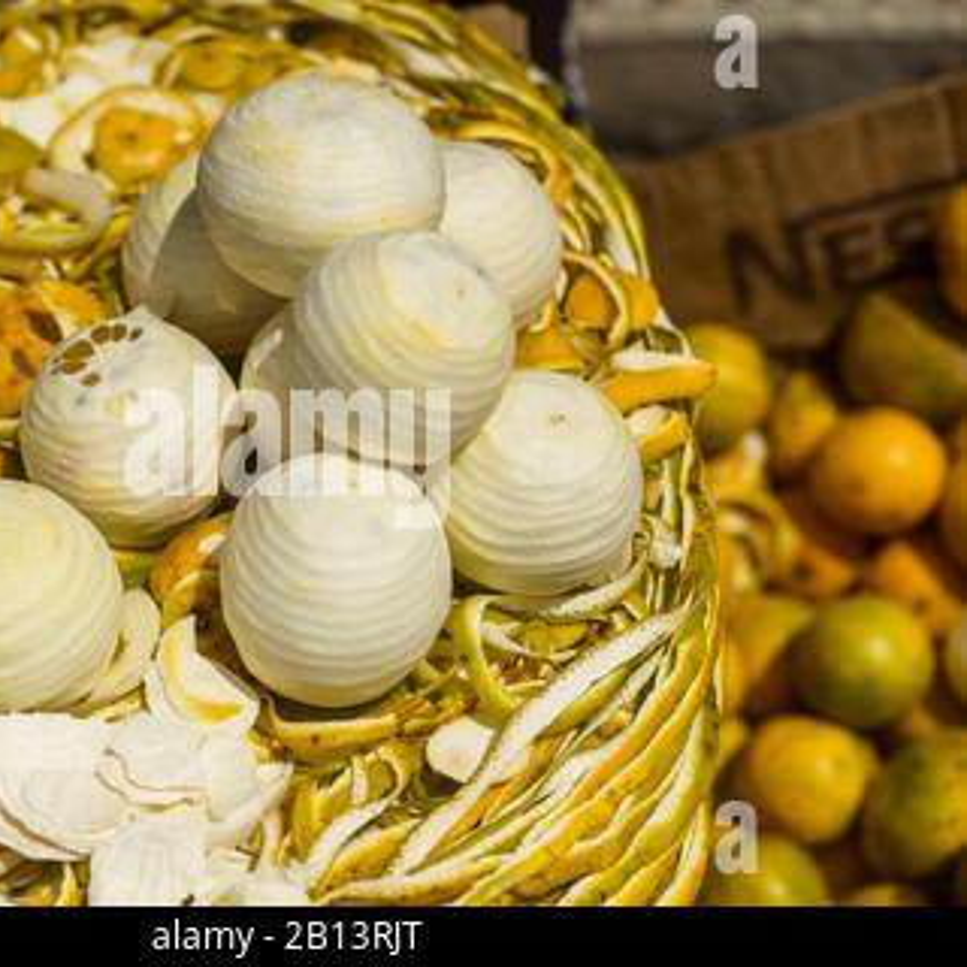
Query: What width must the gripper clear to close on the green orange at (x=805, y=778)?
Result: ~0.2 feet
Query: width check, the whole orange at (x=880, y=472) vs 0.12 feet: is it wider
Yes or no?
Result: yes
Query: Can you tell how far the whole orange at (x=880, y=472) is from the camera?
Result: ~4.2 feet
